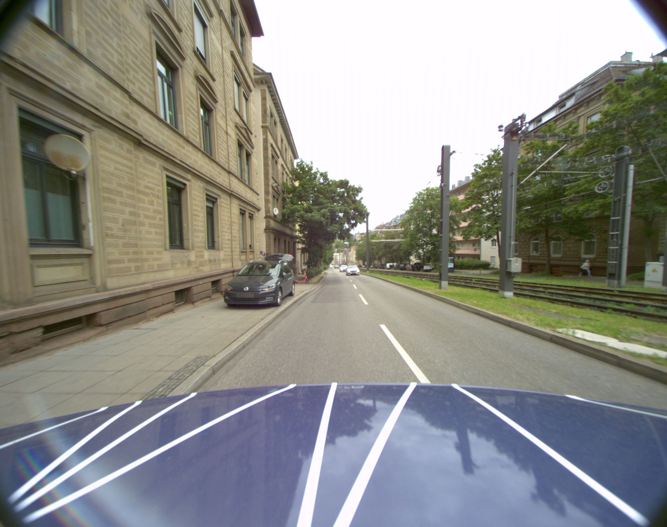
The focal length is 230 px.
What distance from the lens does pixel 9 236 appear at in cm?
339

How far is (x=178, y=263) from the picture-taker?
23.6ft

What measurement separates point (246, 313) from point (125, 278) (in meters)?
3.25

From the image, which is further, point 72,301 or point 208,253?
point 208,253

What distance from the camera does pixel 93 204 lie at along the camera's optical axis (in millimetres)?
4554

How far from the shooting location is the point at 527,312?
7268 millimetres

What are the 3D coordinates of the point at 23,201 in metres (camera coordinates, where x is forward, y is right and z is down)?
(3.76, -5.00, -1.04)

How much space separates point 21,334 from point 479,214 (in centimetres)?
3177

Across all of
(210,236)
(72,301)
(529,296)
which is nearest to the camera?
(72,301)

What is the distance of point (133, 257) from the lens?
216 inches

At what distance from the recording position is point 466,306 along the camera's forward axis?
783cm

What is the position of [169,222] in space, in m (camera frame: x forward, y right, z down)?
(7.25, -5.12, -1.35)

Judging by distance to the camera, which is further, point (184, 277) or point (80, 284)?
point (184, 277)

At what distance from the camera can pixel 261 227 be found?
59.2 ft

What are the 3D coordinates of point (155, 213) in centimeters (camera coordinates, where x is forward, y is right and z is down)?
(628, -480, -141)

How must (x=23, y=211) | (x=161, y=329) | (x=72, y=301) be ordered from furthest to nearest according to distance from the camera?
(x=161, y=329)
(x=72, y=301)
(x=23, y=211)

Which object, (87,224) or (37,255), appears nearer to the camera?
(37,255)

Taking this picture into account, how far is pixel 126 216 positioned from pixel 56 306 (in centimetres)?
226

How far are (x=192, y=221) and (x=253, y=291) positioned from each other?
3286 mm

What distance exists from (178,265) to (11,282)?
386 cm

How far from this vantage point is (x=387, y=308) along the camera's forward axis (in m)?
9.02

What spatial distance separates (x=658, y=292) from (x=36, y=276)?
19.7m

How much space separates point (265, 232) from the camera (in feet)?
59.3
